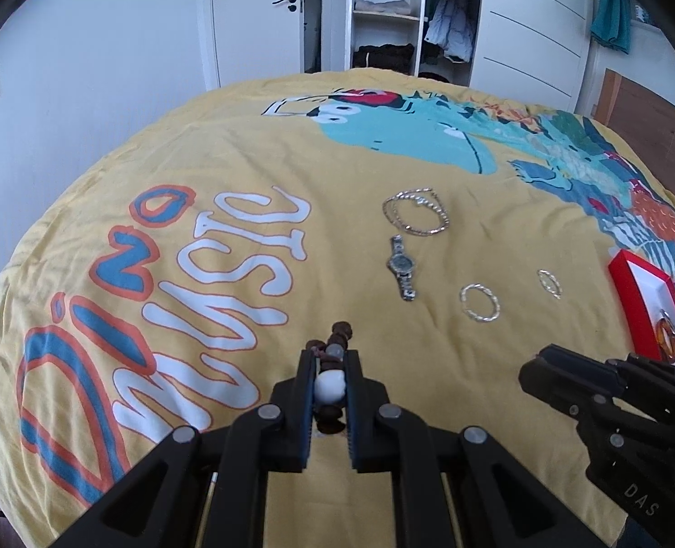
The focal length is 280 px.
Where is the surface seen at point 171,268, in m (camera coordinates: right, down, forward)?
(-0.148, -0.006, 0.218)

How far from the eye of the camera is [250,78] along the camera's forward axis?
1.542 meters

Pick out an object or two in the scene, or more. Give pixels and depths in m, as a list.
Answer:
- bed (243, 170): 0.327 m

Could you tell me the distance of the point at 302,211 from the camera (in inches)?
11.08

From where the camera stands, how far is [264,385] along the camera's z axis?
0.526 feet

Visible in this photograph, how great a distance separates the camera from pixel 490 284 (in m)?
0.232

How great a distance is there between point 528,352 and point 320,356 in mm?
185

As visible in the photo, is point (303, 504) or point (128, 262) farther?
point (128, 262)

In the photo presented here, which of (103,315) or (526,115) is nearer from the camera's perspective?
(103,315)

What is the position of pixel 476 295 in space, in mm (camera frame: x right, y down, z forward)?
(123, 18, 225)

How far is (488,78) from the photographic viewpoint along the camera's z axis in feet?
3.402

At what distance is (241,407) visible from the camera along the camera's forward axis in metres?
0.147

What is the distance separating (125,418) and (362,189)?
12.54 inches

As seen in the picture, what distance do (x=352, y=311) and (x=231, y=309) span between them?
0.091 meters

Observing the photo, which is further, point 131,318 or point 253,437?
point 131,318

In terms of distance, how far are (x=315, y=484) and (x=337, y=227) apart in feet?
0.722

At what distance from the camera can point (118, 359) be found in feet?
0.492

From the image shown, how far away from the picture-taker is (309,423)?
0.251ft
